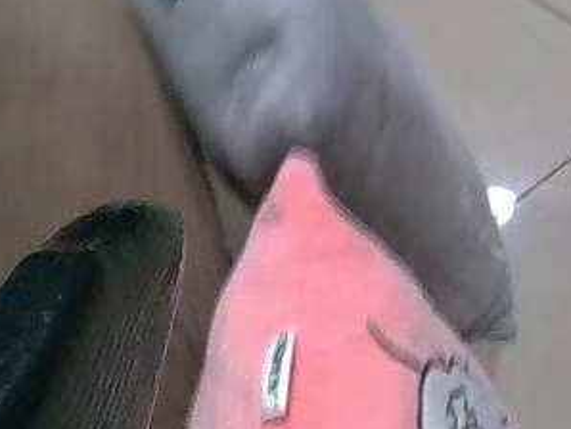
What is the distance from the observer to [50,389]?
0.219 ft

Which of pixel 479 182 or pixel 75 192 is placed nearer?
pixel 75 192

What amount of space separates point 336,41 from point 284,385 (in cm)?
16.8

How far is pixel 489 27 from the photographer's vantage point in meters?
0.817

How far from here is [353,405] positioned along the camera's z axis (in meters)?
0.239

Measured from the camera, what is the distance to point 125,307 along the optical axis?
0.083 m

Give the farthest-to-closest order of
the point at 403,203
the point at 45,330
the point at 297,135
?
the point at 403,203 > the point at 297,135 > the point at 45,330

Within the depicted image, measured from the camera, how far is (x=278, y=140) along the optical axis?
337 mm

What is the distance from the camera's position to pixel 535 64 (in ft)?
2.537

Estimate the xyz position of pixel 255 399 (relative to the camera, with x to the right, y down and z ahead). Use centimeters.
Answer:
(-0.8, 5.5, 24.0)

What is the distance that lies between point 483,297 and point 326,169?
0.893 feet

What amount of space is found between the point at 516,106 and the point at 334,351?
1.846ft

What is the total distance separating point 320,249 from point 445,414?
71 mm

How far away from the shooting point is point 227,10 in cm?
36.7

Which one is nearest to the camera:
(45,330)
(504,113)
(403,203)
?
(45,330)

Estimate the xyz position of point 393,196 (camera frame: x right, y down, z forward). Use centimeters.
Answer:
(5.8, -1.0, 41.8)

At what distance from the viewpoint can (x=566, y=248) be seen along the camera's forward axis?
2.114 ft

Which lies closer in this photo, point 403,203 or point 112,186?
point 112,186

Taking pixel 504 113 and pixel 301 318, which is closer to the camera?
pixel 301 318

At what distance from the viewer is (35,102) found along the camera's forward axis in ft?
1.128

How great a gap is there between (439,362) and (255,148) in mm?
126

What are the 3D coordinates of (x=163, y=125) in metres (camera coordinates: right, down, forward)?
(-0.056, -0.042, 0.376)
